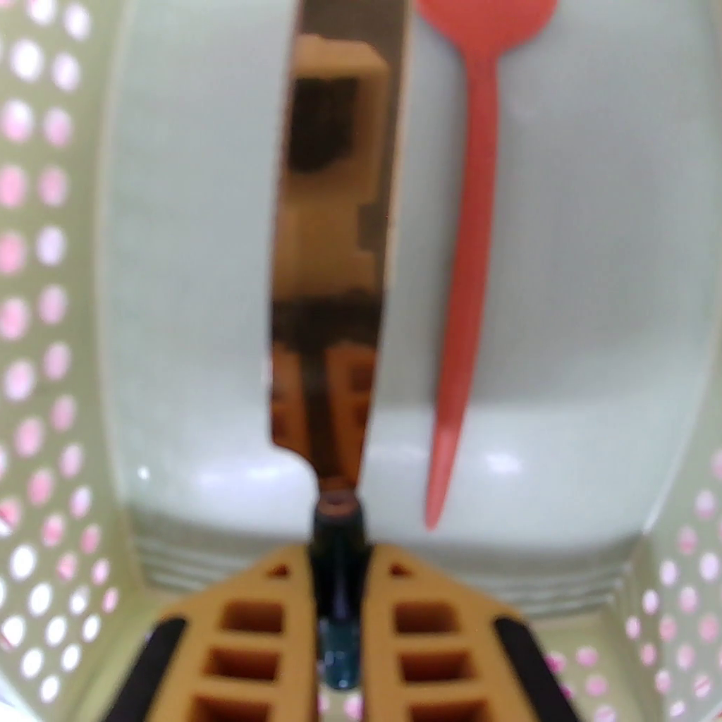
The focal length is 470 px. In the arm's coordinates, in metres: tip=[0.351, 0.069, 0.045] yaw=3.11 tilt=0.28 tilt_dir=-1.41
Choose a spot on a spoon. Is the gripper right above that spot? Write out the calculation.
Spoon: at (476, 176)
Where the gripper would land: (360, 479)
Offset right in the image: about 0.028 m
Offset up in the image: about 0.083 m
Image right, in the arm's axes = (cos(yaw), sin(yaw)) = (cos(3.11), sin(3.11)) = (-1.000, 0.032)
Image up, in the arm's axes = (-sin(yaw), cos(yaw)) = (-0.032, -1.000)
Move = offset right * image right + offset up * image up = 0.028 * (-1.000, 0.032) + 0.083 * (-0.032, -1.000) = (-0.031, -0.082) m
New position = tip + move = (0.351, 0.069) + (-0.031, -0.082) = (0.320, -0.013) m
Distance to move = sqrt((-0.031)^2 + (-0.082)^2) = 0.088 m
Lined up (within 0.02 m)? 0.088 >= 0.02, so no
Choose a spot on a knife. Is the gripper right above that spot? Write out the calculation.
Knife: at (332, 247)
Where the gripper would land: (360, 479)
Offset right in the image: about -0.003 m
Offset up in the image: about 0.065 m
Image right, in the arm's axes = (cos(yaw), sin(yaw)) = (cos(3.11), sin(3.11)) = (-1.000, 0.032)
Image up, in the arm's axes = (-sin(yaw), cos(yaw)) = (-0.032, -1.000)
Move = offset right * image right + offset up * image up = -0.003 * (-1.000, 0.032) + 0.065 * (-0.032, -1.000) = (0.001, -0.065) m
New position = tip + move = (0.351, 0.069) + (0.001, -0.065) = (0.352, 0.004) m
Distance to move = sqrt(0.001^2 + (-0.065)^2) = 0.065 m
Lined up (within 0.02 m)? 0.065 >= 0.02, so no
